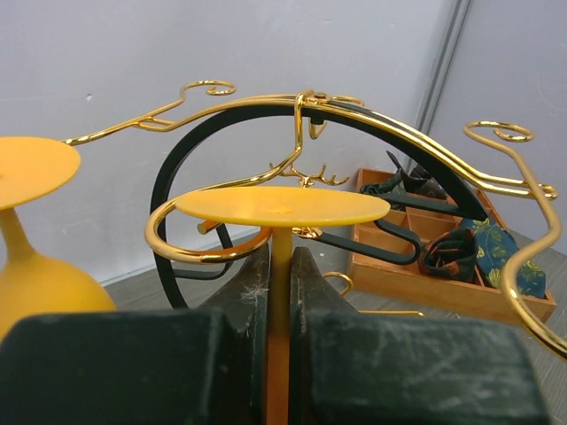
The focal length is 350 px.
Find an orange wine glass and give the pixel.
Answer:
(282, 206)

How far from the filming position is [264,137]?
1.799 ft

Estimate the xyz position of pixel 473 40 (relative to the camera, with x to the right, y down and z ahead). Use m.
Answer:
(0.391, -0.357, 0.707)

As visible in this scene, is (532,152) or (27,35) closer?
(27,35)

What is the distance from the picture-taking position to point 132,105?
40.0cm

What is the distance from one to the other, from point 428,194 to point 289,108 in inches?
21.09

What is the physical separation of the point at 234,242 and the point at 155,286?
144mm

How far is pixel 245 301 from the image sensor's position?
3.43 inches

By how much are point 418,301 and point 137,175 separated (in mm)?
411

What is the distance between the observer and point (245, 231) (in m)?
0.589

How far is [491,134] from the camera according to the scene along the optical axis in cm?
72.6

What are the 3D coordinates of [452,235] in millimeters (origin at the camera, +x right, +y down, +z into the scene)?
(238, 30, 486)

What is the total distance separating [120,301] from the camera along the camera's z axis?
1.406 feet

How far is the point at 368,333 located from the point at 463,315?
51.1cm

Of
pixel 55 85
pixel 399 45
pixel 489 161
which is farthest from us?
pixel 489 161

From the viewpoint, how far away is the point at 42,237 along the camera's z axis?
0.400 m

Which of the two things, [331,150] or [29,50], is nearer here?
[29,50]

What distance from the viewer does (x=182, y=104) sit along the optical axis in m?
0.430
